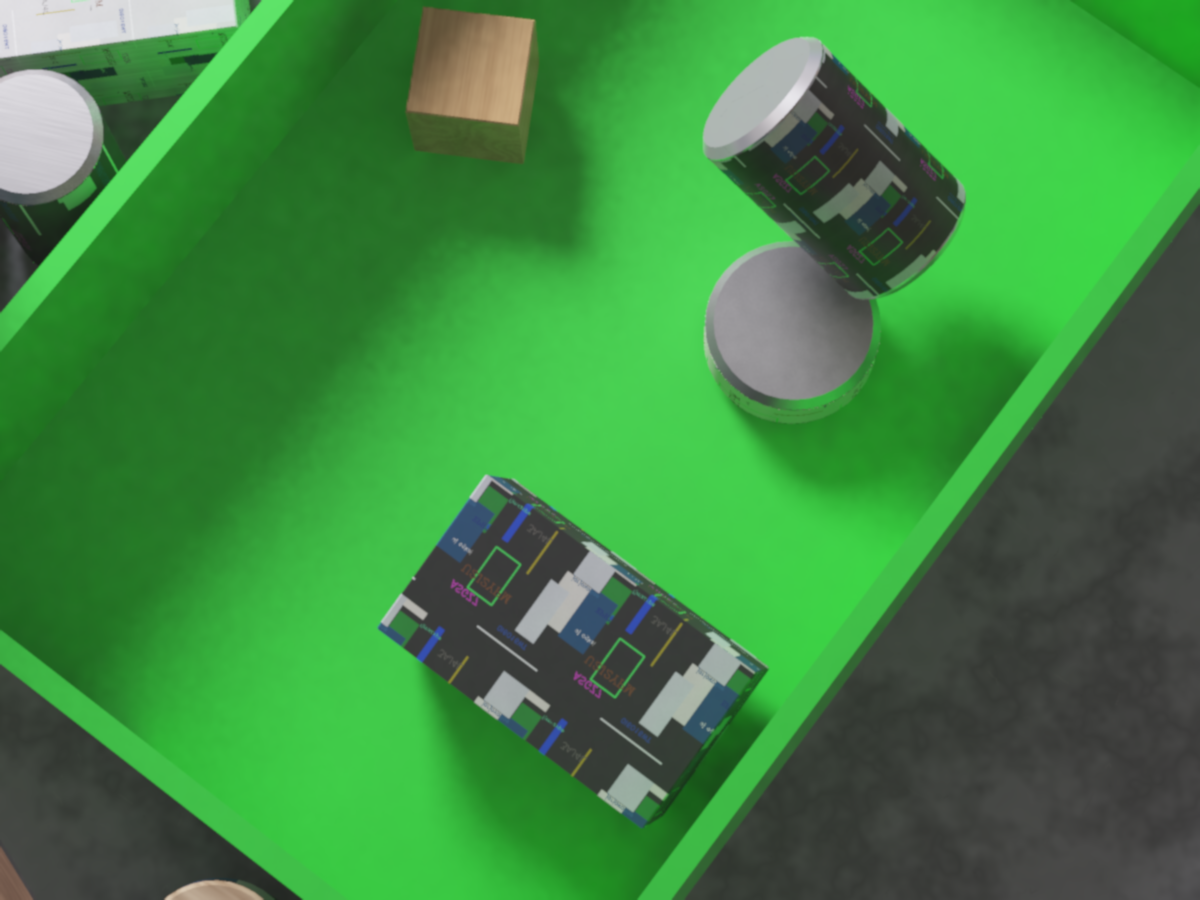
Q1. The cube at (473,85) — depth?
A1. About 1.34 metres.

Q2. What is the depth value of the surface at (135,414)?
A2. Estimated at 1.36 metres.

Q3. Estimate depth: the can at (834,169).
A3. Approximately 1.25 metres.

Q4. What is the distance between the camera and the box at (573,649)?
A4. I'd estimate 1.26 metres.

